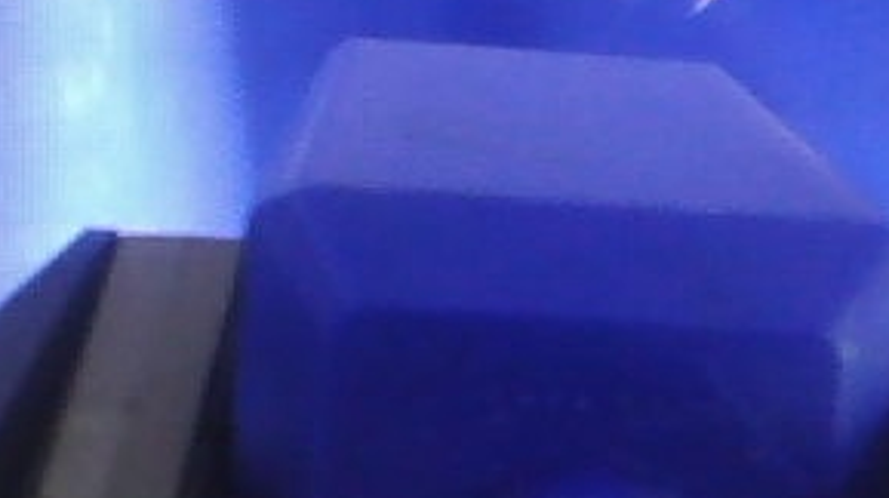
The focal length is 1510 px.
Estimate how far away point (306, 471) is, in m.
0.088
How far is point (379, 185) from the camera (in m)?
0.093
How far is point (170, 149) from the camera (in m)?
0.339
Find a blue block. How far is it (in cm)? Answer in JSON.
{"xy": [576, 330], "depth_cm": 8.5}
